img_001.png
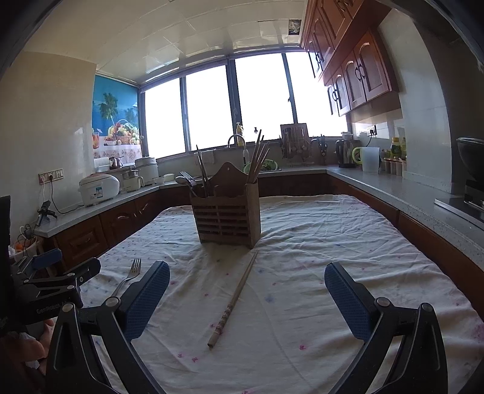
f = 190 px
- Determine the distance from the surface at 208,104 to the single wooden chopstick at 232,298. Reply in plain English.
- They're about 230.1 cm apart.
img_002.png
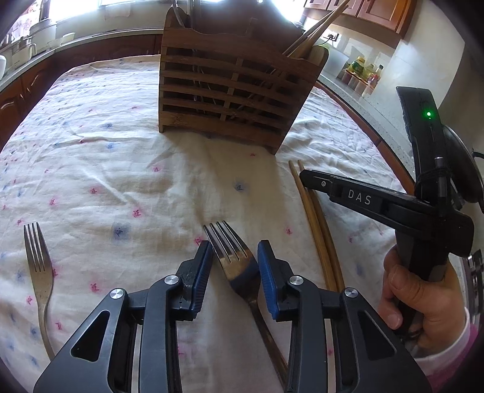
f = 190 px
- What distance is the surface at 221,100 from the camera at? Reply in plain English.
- Somewhere near 16.6 cm.
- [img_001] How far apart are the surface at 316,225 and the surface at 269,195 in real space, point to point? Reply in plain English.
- My estimate is 97.7 cm.
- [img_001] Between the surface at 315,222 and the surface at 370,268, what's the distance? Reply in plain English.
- About 24.3 cm.
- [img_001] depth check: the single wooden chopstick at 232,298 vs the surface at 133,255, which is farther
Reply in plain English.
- The surface at 133,255 is further.
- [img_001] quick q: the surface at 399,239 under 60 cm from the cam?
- Yes
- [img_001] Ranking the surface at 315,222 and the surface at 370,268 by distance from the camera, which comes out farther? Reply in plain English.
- I think the surface at 315,222.
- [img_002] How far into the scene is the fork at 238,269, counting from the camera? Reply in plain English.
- It's about 11.5 cm away.
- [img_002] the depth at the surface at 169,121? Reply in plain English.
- It's about 18.1 cm away.
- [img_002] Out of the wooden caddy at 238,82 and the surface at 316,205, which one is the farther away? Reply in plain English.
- The more distant is the surface at 316,205.
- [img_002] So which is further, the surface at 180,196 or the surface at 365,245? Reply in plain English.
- The surface at 365,245, it's more distant.
